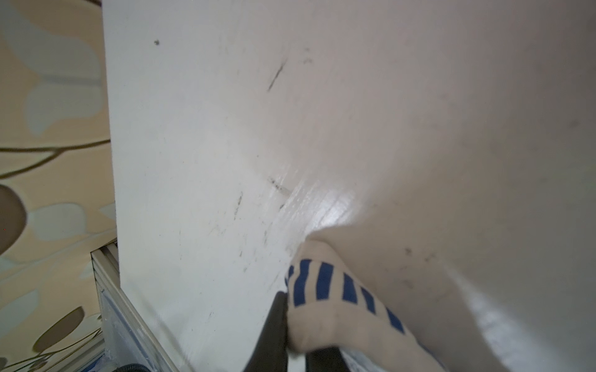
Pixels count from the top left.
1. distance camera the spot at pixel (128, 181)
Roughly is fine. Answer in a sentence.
It's about 19 cm away.
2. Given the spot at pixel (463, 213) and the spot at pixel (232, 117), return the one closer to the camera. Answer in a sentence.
The spot at pixel (463, 213) is nearer the lens.
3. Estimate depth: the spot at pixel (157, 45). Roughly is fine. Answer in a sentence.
It's about 13 cm away.
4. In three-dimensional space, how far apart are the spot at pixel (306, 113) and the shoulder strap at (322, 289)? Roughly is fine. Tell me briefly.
7 cm
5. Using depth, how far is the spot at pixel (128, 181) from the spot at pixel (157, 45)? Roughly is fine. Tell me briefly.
Estimated: 12 cm.
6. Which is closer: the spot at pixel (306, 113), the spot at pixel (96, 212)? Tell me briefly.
Looks like the spot at pixel (306, 113).
